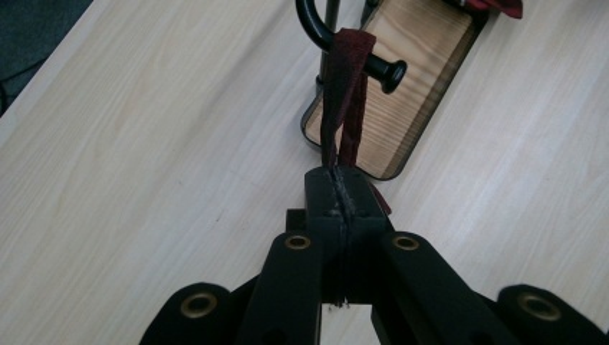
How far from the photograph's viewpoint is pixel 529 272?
27.8cm

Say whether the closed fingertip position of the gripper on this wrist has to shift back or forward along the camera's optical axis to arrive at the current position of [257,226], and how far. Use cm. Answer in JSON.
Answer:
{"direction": "forward", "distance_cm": 18.0}

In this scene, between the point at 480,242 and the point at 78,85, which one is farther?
the point at 78,85

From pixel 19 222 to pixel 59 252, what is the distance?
53mm

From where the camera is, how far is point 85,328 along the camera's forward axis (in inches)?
11.30

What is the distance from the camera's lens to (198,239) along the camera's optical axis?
29.4cm

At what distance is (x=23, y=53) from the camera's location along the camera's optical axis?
113.4 cm

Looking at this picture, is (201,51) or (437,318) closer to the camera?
(437,318)

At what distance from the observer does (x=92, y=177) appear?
30.8cm

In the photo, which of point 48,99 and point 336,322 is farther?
point 48,99

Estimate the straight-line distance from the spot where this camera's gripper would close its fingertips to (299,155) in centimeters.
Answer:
19.0

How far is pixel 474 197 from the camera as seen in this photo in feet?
0.950

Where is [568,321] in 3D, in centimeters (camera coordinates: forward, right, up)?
(5.4, 4.6, -2.6)

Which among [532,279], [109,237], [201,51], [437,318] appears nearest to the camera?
[437,318]

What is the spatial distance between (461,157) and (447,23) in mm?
133

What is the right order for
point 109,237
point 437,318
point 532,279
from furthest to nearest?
1. point 109,237
2. point 532,279
3. point 437,318

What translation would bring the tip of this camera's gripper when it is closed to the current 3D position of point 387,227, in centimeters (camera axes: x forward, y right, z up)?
(-2.8, 1.3, -0.8)

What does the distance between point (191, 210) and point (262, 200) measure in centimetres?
6.8

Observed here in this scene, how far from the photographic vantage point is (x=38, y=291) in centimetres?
29.4

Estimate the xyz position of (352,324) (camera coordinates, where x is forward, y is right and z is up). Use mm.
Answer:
(278, 43, -135)

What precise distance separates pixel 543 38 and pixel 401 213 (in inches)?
9.03

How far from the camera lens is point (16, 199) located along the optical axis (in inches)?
12.14

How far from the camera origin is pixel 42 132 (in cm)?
31.7

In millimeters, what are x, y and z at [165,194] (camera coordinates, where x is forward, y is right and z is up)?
(302, -135, -21)

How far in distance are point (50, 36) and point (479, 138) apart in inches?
57.52

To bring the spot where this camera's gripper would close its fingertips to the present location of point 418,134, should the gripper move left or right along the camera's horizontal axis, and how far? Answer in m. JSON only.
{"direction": "right", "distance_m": 0.095}

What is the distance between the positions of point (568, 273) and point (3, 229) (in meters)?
0.533
